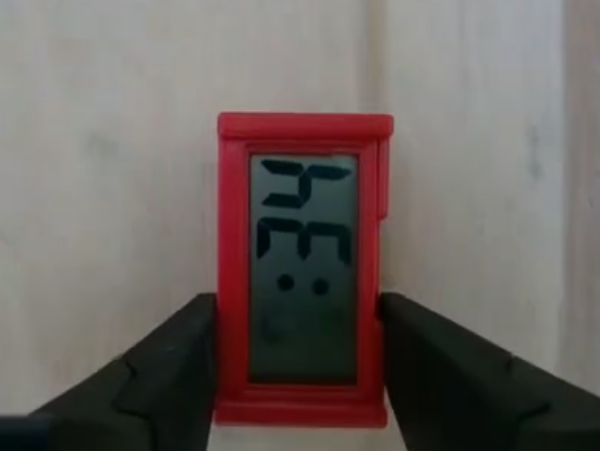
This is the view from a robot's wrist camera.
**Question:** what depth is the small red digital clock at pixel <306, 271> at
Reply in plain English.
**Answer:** Seen from the camera, the small red digital clock at pixel <306, 271> lies at a depth of 98 mm.

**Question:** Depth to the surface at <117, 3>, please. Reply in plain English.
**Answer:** Relative to the camera, the surface at <117, 3> sits at a depth of 115 mm.

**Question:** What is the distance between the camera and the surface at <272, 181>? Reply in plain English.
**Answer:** The surface at <272, 181> appears at a camera distance of 97 mm.

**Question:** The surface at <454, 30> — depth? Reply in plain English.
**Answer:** The camera depth at the surface at <454, 30> is 121 mm.

